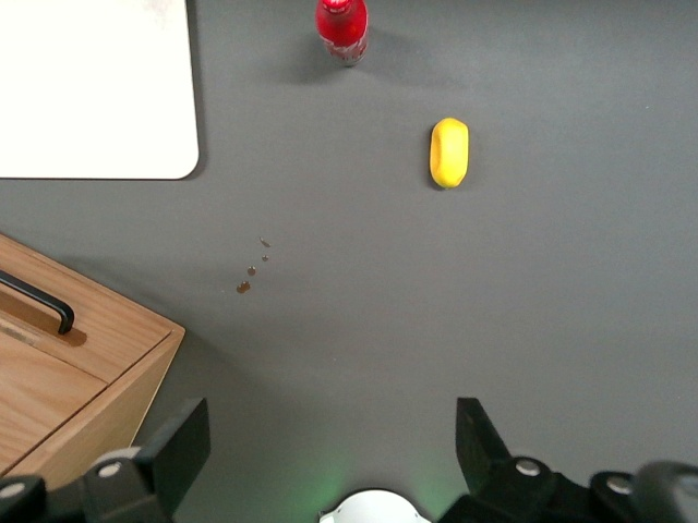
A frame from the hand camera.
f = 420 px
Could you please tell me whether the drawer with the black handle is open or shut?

Shut

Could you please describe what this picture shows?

A grey surface seen from above holds a wooden cabinet with a black handle, a white rounded-corner board, a red bottle, a yellow object and some small brown spots, with dark gripper parts along the bottom edge.

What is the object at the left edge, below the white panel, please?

A wooden cabinet

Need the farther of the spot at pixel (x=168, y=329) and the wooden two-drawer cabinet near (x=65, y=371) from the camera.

spot at pixel (x=168, y=329)

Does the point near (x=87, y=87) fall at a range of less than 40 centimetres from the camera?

No

